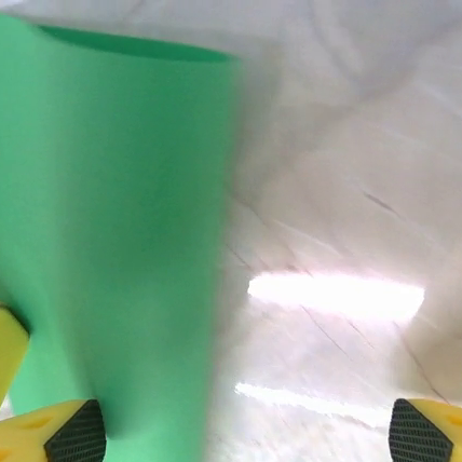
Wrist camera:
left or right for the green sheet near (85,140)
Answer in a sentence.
The side of the gripper that the green sheet near (85,140) is on is the left.

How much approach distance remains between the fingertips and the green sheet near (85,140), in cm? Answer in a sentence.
Along where the gripper points, the separation between its tips and the green sheet near (85,140) is 1.6 centimeters.

